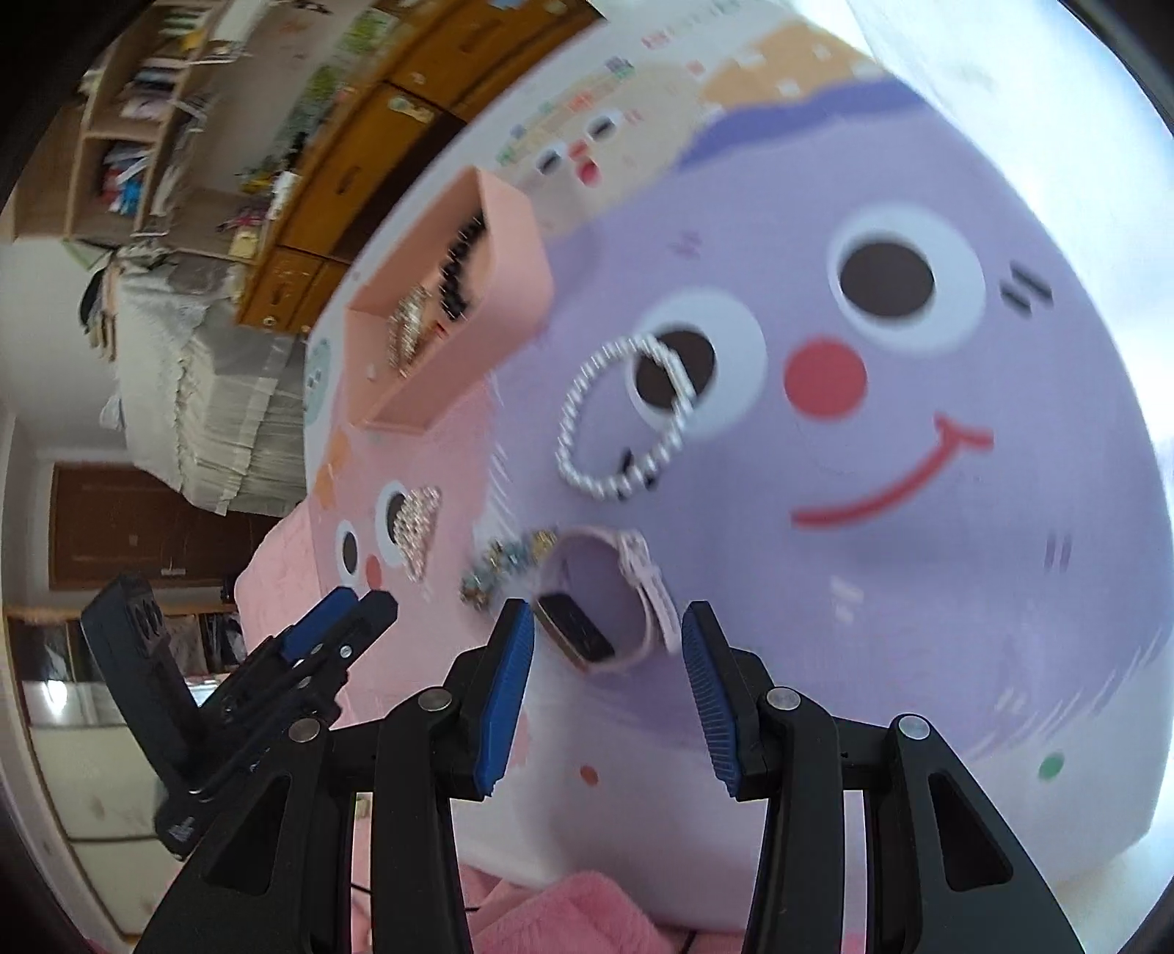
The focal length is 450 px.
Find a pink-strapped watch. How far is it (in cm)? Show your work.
Location: (577, 634)
Endpoints: (581, 526), (622, 669)
Apparent size = √((622 − 581)² + (669 − 526)²) = 149 px
True size ≈ 7.1 cm
Distance from the camera = focal length × true size / apparent size = 450 × 7.1 / 149 = 21.4 cm
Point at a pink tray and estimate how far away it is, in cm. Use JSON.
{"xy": [507, 269], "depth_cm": 20.0}
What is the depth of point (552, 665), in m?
0.232
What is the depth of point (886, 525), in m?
0.141
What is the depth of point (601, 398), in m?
0.215
